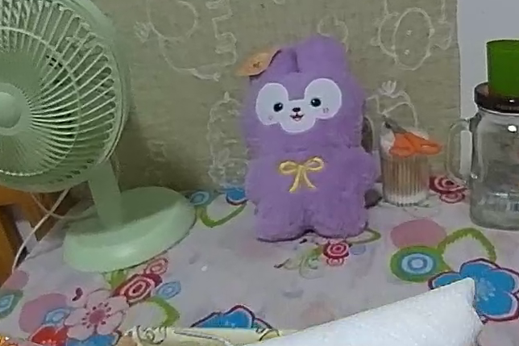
Sliding the camera sideways to get the swab cup out of the shot quickest, which way should it move, left or right? Answer: left
Would swinging the camera right bring the swab cup closer to the middle of the image? Answer: yes
